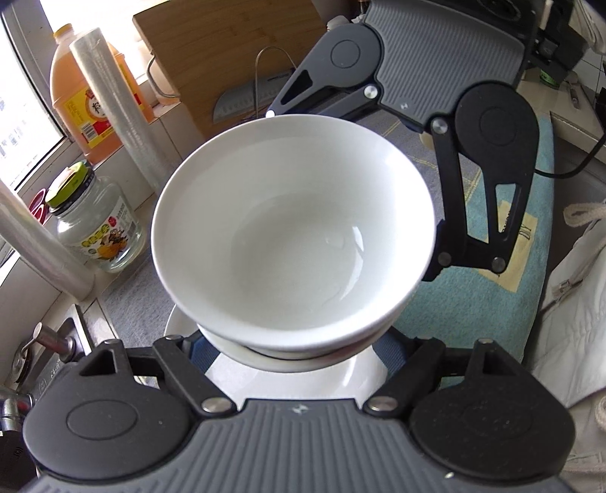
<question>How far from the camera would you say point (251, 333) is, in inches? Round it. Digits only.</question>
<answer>3</answer>
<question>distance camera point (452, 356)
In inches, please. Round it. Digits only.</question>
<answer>3</answer>
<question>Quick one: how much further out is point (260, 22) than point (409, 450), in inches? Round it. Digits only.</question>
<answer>13</answer>
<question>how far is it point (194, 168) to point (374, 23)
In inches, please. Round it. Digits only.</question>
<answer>5</answer>
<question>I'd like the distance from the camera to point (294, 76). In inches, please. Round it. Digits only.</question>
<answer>6</answer>
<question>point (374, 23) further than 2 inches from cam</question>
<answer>Yes</answer>
